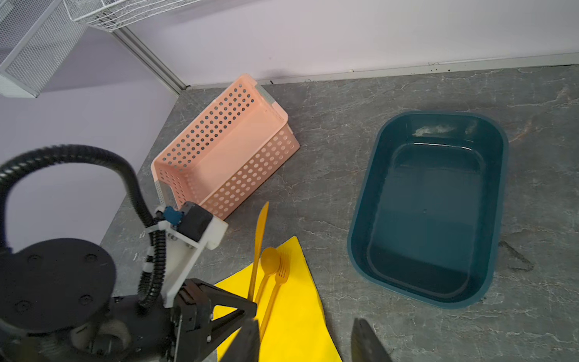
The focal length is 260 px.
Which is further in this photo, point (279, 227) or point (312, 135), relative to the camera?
point (312, 135)

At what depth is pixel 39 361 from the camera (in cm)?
16.4

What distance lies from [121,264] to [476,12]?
33.83 inches

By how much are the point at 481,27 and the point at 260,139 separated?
448 millimetres

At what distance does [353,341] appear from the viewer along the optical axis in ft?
0.290

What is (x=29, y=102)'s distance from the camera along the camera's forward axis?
0.625m

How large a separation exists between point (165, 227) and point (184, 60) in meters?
0.683

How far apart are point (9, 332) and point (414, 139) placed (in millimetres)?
469

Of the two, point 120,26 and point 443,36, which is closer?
point 443,36

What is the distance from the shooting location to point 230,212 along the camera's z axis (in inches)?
21.59

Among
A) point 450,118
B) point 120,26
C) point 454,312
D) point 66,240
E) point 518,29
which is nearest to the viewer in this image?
point 66,240

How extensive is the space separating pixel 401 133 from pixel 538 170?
18.5cm

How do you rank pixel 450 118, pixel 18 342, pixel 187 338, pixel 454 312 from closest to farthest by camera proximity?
1. pixel 18 342
2. pixel 187 338
3. pixel 454 312
4. pixel 450 118

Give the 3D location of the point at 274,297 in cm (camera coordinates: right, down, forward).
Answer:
(-2.2, 18.0, 42.7)

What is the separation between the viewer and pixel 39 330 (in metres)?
0.149

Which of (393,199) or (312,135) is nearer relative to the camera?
(393,199)

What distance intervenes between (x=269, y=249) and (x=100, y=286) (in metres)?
0.299

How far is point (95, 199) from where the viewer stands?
727 millimetres

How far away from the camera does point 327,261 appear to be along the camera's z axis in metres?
0.418

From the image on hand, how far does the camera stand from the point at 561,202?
0.309m

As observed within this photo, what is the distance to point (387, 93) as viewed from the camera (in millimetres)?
501

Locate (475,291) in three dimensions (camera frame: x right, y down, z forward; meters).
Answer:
(0.206, 0.114, 0.273)

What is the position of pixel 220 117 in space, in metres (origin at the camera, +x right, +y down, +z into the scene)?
(-0.162, -0.140, 0.631)
